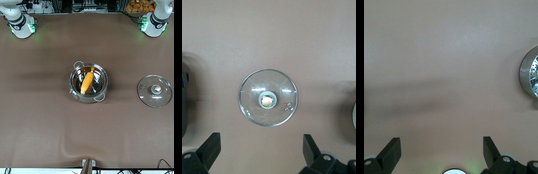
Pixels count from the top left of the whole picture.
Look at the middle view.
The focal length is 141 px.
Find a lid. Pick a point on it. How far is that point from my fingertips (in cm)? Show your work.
Where the fingertips would meet: pixel (262, 141), depth ≈ 16.4 cm
Lid: pixel (267, 97), depth ≈ 52.2 cm
Ahead = object depth - fingertip depth = 52.2 - 16.4 = 35.8 cm
Right of the fingertips ≈ -0.1 cm
Down from the fingertips ≈ -3.0 cm
Straight-line distance = √(ahead² + right² + down²) = √(35.8² + (-0.1)² + (-3.0)²) = 35.9 cm
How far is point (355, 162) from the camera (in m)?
0.098
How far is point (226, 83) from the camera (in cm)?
58.1
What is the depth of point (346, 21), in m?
0.528
